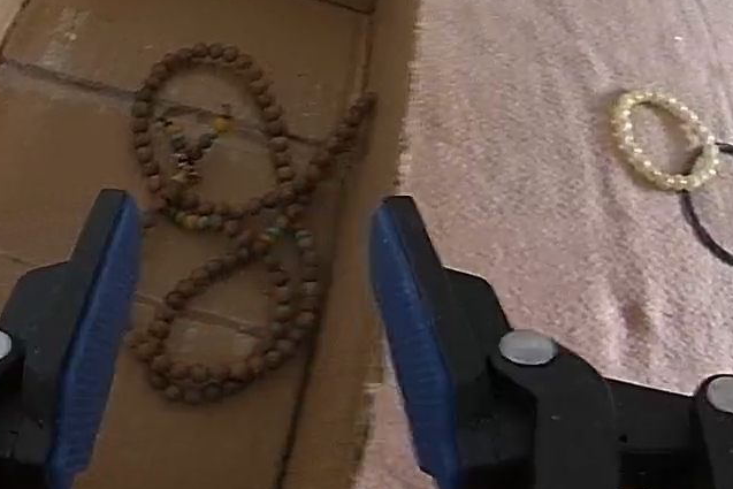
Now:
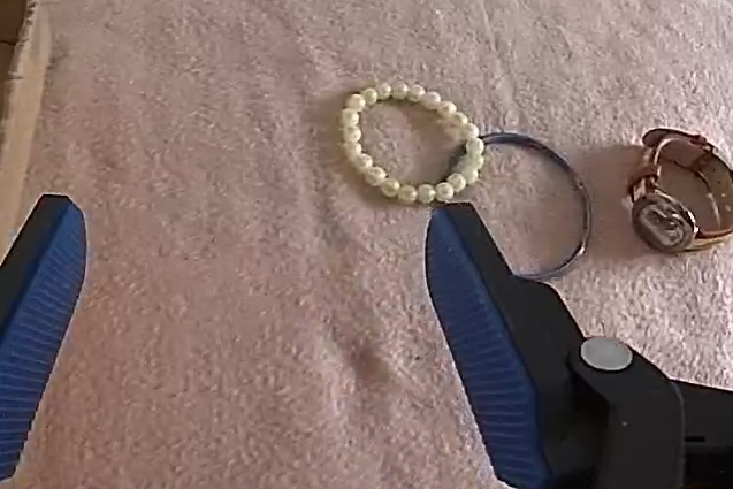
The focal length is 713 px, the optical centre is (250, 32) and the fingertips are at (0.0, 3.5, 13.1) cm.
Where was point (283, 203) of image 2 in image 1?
[574, 175]
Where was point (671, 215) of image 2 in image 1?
out of view
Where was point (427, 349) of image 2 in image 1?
[677, 309]
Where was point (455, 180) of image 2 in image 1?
[697, 175]
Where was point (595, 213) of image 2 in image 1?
out of view
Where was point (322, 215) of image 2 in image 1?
[603, 190]
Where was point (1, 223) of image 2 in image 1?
[385, 158]
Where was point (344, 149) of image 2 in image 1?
[616, 137]
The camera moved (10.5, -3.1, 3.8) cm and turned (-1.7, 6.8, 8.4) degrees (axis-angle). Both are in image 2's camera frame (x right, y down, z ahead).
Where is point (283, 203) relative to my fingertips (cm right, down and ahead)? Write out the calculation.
Same point in image 1: (574, 175)
Lens distortion: too large to triangulate
Depth ≈ 27.4 cm
Right of the camera = (x − centre x) × depth ÷ focal length = (283 − 250) × 27.4 ÷ 713 = 1.3 cm
Down from the camera = (y − centre y) × depth ÷ focal length = (203 − 32) × 27.4 ÷ 713 = 6.6 cm
From the fingertips = (right, down, depth) − fingertips = (1.3, 6.6, 27.4) − (0.0, 3.5, 13.1) = (1.3, 3.1, 14.3) cm
Between the fingers? no
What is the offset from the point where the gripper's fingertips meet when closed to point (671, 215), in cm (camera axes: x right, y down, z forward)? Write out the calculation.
Same point in image 1: out of view, so can't triangulate
Depth ≈ 26.2 cm
Right of the camera ≈ 18.3 cm
Down from the camera ≈ 8.0 cm
From the fingertips = (right, down, depth) − fingertips = (18.3, 8.0, 26.2) − (0.0, 3.5, 13.1) = (18.3, 4.5, 13.1) cm
Between the fingers? no
